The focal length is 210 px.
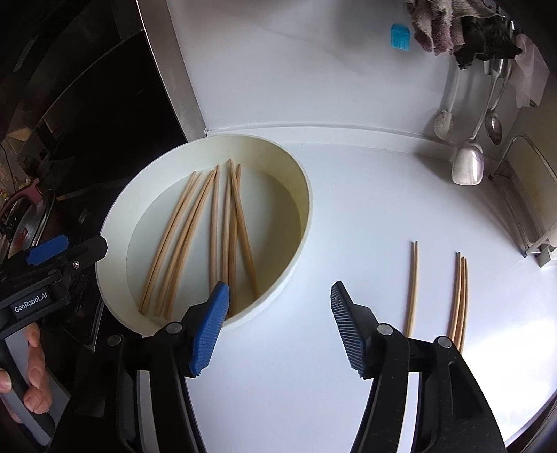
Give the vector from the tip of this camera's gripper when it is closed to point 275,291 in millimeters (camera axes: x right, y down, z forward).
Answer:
(-5, 6, 37)

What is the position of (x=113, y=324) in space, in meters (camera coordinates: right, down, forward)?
(-0.251, 0.133, 0.231)

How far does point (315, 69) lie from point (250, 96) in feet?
0.41

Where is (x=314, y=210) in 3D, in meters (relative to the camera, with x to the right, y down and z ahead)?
(0.049, -0.037, 0.299)

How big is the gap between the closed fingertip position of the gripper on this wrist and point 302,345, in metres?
0.12

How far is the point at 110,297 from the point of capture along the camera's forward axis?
0.18m

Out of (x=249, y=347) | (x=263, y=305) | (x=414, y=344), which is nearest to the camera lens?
(x=414, y=344)

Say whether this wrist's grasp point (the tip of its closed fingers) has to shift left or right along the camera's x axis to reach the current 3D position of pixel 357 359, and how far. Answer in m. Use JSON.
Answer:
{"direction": "right", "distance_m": 0.030}

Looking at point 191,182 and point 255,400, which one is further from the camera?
point 191,182

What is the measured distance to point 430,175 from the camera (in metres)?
0.32

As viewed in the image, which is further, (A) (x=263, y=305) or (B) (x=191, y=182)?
(B) (x=191, y=182)

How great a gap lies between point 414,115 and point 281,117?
0.846 feet

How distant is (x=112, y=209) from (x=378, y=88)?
1.526 feet

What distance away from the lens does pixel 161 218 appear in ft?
0.95

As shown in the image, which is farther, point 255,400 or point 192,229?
point 192,229

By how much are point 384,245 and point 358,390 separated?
0.596 feet

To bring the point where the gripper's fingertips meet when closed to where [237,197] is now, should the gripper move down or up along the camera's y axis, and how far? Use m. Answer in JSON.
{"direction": "up", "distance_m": 0.089}

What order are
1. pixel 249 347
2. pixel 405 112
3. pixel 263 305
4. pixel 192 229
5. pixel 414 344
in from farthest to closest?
pixel 405 112
pixel 192 229
pixel 249 347
pixel 263 305
pixel 414 344

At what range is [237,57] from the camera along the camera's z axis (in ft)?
0.83

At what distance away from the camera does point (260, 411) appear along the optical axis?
0.17 meters

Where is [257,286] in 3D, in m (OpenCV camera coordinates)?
(-0.024, 0.052, 0.220)

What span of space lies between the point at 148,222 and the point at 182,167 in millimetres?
105

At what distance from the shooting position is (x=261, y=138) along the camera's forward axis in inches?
10.66

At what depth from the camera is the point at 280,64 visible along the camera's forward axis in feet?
0.86

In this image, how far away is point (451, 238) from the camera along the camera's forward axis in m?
0.25

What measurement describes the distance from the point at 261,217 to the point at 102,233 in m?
0.23

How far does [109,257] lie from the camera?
223 millimetres
